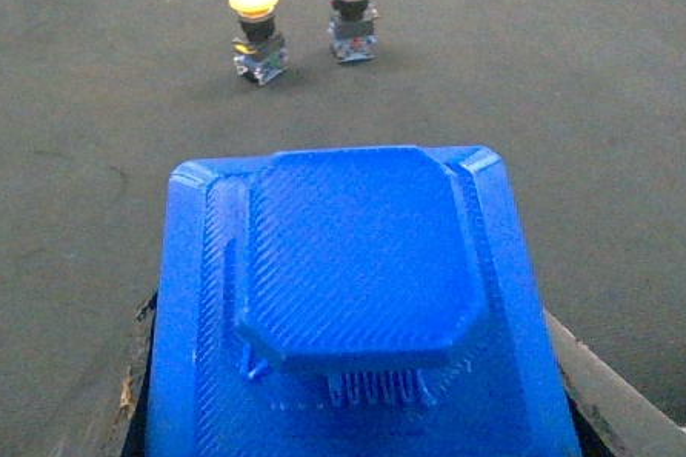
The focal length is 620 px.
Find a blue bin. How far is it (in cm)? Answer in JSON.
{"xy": [351, 356], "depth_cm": 6.0}
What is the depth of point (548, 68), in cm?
52.8
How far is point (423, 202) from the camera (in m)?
0.072
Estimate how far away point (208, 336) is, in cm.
7.0
